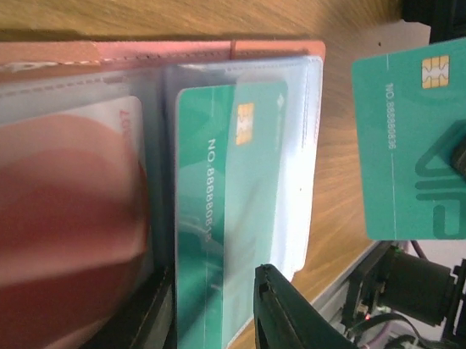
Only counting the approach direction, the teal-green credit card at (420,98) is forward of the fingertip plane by 52 millimeters.
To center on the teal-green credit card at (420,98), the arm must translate right.
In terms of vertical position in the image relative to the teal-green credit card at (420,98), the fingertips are further down.
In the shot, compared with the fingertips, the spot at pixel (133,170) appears higher.
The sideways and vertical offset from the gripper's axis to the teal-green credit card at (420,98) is 78 millimeters to the right and 42 millimeters up.
